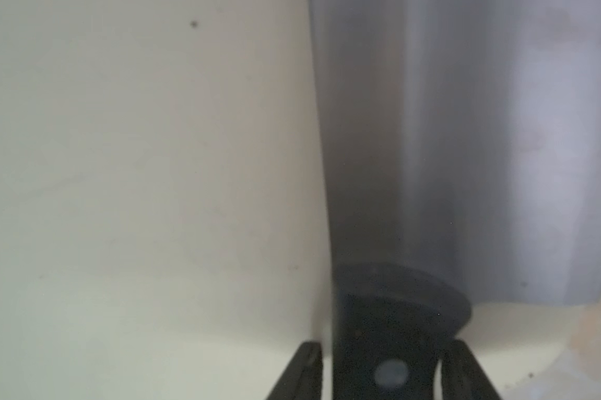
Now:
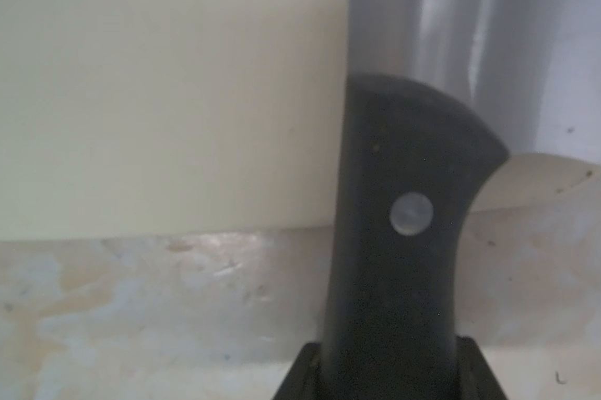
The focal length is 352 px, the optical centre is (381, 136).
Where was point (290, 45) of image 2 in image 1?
[288, 305]
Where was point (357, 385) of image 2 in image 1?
out of view
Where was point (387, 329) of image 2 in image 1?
out of view
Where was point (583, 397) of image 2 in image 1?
out of view
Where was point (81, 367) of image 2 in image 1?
out of view
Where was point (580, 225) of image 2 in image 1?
[536, 392]
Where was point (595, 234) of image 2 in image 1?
[550, 397]
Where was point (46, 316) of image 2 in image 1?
out of view
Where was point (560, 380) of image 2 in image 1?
out of view
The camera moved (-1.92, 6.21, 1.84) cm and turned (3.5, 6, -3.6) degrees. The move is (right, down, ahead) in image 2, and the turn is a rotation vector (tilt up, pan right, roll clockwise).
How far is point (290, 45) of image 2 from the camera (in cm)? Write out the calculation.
Same point in image 1: (288, 305)
Lens distortion: small, but non-square pixels can throw off triangulation
Estimated depth ≈ 6.9 cm
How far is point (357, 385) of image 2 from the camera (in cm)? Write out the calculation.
Same point in image 1: out of view, so can't triangulate
Estimated depth ≈ 6.8 cm
